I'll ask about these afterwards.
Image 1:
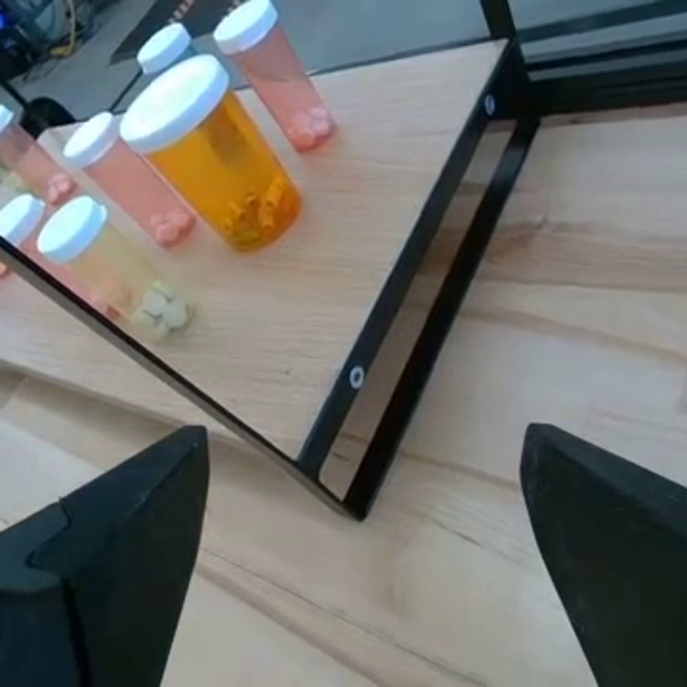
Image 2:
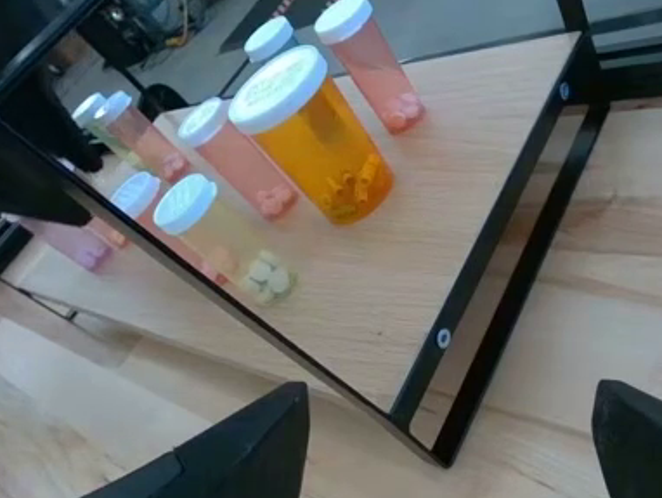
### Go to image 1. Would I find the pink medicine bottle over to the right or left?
left

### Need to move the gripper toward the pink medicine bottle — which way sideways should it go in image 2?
left

